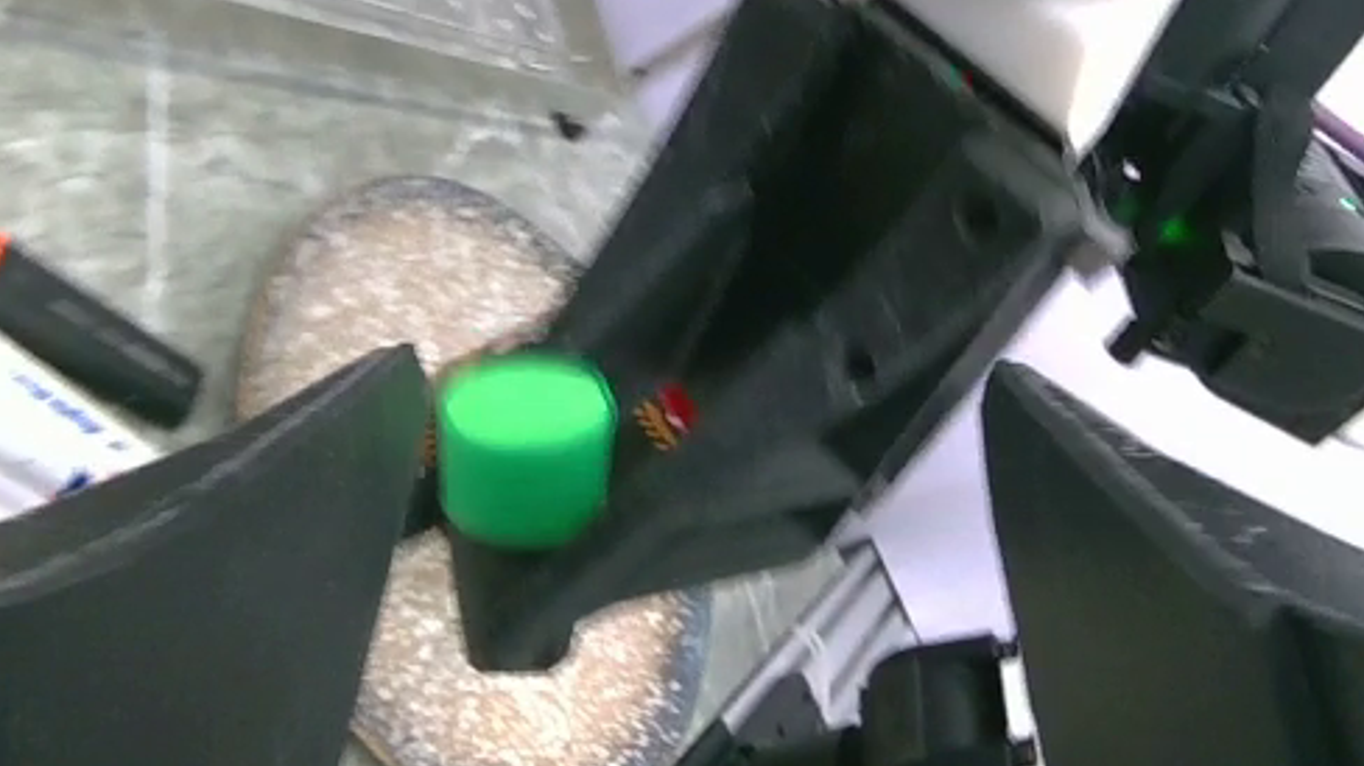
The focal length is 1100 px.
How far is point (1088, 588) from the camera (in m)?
0.10
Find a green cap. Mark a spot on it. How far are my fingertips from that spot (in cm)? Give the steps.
Where the fingertips would meet: at (701, 380), depth ≈ 14.9 cm
Green cap: at (529, 423), depth ≈ 16.1 cm
Ahead = object depth − fingertip depth = 16.1 − 14.9 = 1.2 cm
Right of the fingertips ≈ -2.6 cm
Down from the fingertips ≈ 0.8 cm
Distance = √(ahead² + right² + down²) = √(1.2² + (-2.6)² + 0.8²) = 3.0 cm
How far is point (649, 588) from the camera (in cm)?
20.3
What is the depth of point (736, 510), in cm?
19.6
